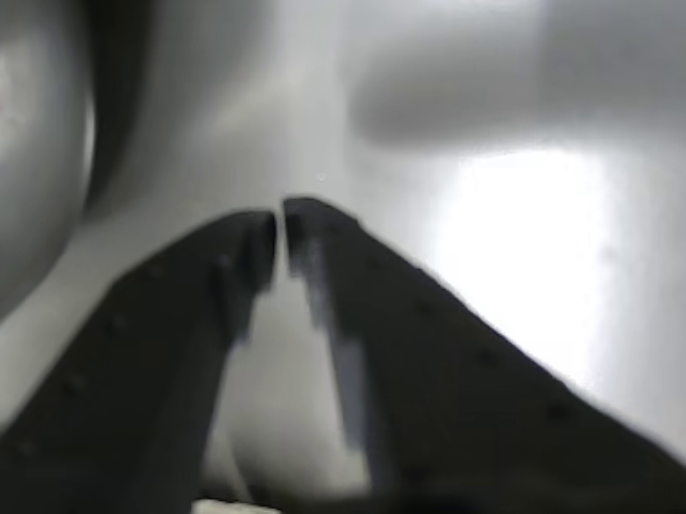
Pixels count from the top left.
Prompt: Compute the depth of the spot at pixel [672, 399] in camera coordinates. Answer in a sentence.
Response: It's 137 mm away.

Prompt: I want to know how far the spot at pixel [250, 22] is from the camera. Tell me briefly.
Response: Estimated at 137 mm.

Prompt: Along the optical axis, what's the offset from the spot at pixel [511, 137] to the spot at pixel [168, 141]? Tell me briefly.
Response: Around 42 mm deeper.

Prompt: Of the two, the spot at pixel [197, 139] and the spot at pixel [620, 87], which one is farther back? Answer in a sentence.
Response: The spot at pixel [197, 139] is more distant.

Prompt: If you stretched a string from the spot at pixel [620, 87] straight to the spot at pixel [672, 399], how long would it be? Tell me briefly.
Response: Straight line: 63 mm.

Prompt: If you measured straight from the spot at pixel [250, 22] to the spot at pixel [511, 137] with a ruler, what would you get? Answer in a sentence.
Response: I'd say 52 mm.

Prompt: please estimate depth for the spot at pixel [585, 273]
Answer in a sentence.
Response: That's 132 mm.

